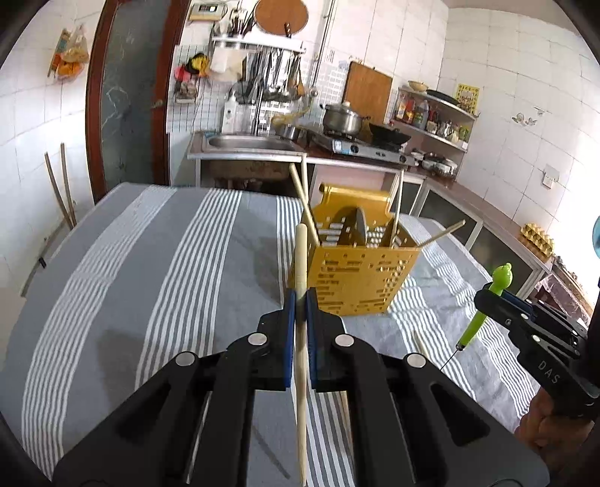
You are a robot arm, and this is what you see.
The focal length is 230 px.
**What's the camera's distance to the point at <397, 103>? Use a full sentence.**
From the lens, the point at <397, 103> is about 165.1 centimeters away.

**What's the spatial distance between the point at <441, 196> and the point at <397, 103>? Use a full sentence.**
A straight line from the point at <441, 196> to the point at <397, 103> would be 94.7 centimeters long.

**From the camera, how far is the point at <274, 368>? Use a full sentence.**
The point at <274, 368> has a depth from the camera of 6.8 centimeters.

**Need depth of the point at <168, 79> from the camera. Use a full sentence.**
The point at <168, 79> sits 100.7 centimeters from the camera.

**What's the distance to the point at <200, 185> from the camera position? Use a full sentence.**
Seen from the camera, the point at <200, 185> lies at a depth of 101.5 centimeters.

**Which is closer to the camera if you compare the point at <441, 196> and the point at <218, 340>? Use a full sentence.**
Of the point at <441, 196> and the point at <218, 340>, the camera is closer to the point at <218, 340>.

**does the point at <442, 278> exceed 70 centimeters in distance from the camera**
no

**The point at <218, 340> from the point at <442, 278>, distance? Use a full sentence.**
The straight-line distance between the point at <218, 340> and the point at <442, 278> is 45.8 centimeters.

